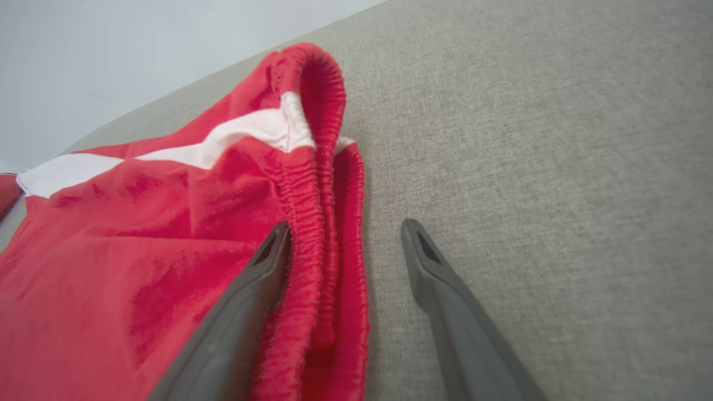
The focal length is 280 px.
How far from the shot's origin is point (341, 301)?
0.100 meters

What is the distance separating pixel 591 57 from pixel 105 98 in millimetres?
845

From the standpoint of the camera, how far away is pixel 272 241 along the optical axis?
9.7 centimetres

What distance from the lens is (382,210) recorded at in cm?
11.4

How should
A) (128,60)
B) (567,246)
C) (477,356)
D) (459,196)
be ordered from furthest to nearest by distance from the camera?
(128,60) > (459,196) > (567,246) > (477,356)

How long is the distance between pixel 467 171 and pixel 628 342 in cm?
7.2

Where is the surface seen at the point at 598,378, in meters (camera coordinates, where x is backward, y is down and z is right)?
(-0.067, 0.041, 0.063)

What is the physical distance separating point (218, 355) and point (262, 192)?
70mm

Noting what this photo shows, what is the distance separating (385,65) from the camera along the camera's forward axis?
173 mm

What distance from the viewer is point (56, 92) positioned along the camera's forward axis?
0.577 m

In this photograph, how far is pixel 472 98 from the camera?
12.9cm

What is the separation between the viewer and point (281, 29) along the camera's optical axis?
470mm

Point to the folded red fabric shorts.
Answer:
(111, 278)

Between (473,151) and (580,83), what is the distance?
0.055 m

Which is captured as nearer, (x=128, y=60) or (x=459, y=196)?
(x=459, y=196)

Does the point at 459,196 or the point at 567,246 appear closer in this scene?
the point at 567,246

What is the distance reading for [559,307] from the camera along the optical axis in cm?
7.8

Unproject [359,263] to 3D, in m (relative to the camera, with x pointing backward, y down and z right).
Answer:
(-0.105, 0.016, 0.001)
